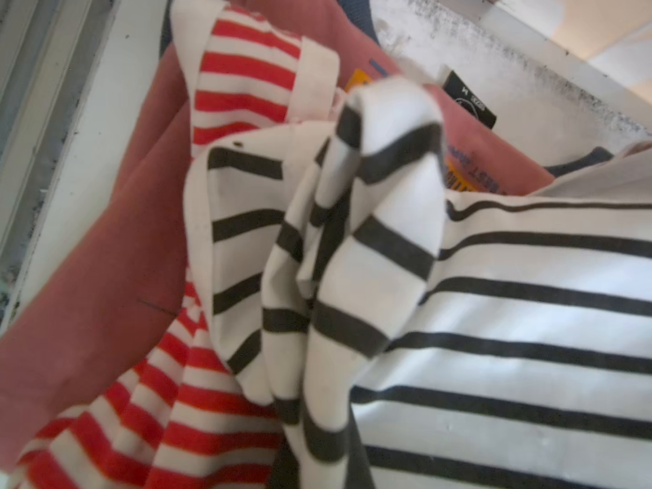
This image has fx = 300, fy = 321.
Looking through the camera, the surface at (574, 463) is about 3.1 in away.
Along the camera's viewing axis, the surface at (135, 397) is 3.0 in out.
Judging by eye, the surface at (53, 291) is 3.2 in from the camera.
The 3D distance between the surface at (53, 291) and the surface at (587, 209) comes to 6.4 in.
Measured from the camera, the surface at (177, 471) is 2.8 in away.
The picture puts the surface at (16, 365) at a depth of 3.1 in.
